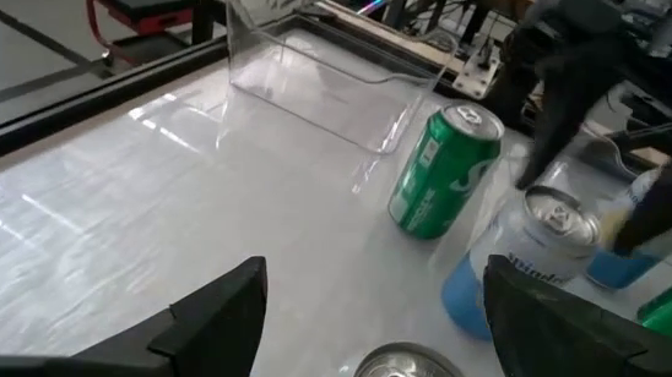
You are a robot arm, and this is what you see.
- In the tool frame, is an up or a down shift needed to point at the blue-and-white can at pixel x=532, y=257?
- down
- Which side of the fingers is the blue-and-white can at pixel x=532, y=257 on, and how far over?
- right by 112 mm
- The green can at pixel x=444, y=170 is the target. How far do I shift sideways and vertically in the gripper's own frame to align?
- right by 74 mm, then down by 26 mm
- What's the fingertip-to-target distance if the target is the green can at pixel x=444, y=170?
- 237 mm
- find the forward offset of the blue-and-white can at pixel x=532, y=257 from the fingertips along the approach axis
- 131 mm
